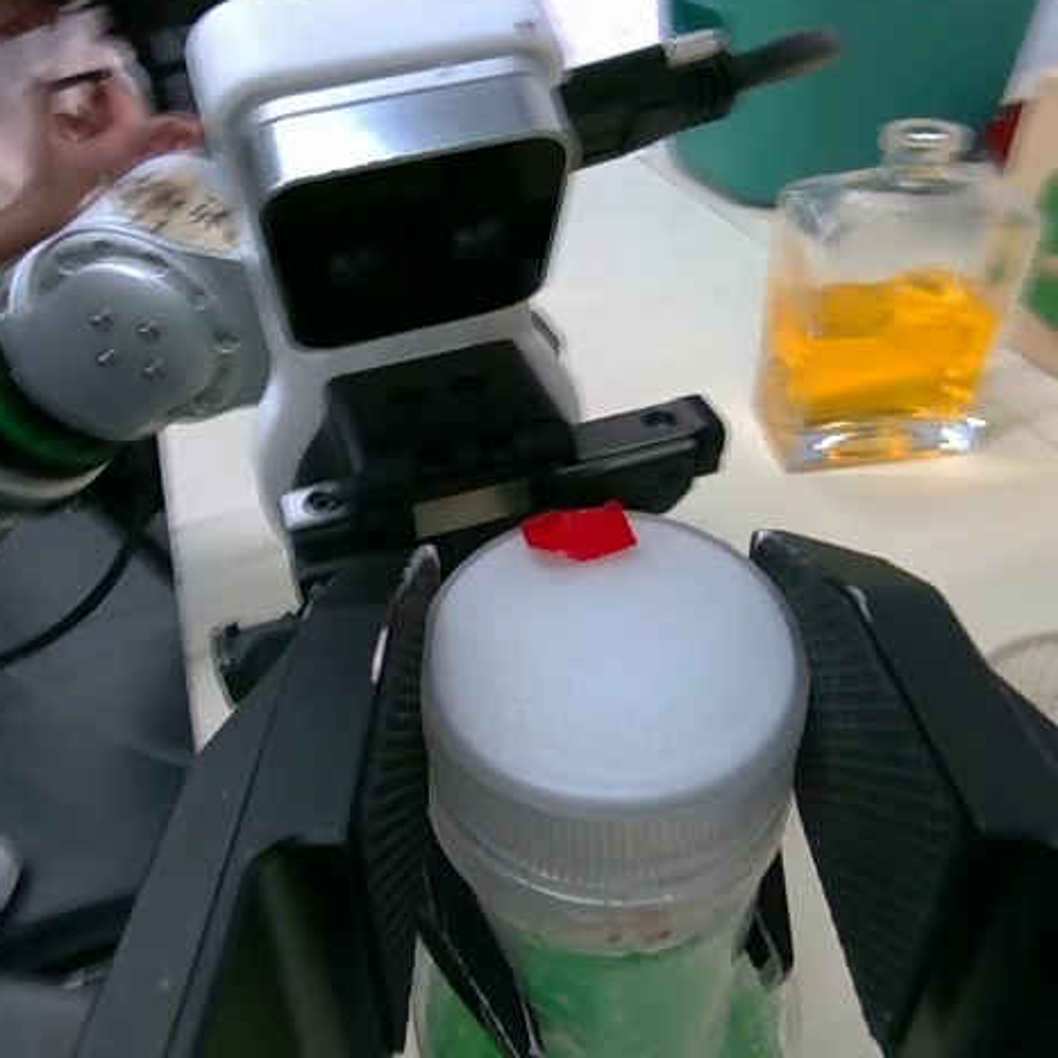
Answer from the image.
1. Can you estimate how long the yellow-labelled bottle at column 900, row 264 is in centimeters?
14.3 cm.
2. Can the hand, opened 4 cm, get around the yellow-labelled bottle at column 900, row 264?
No.
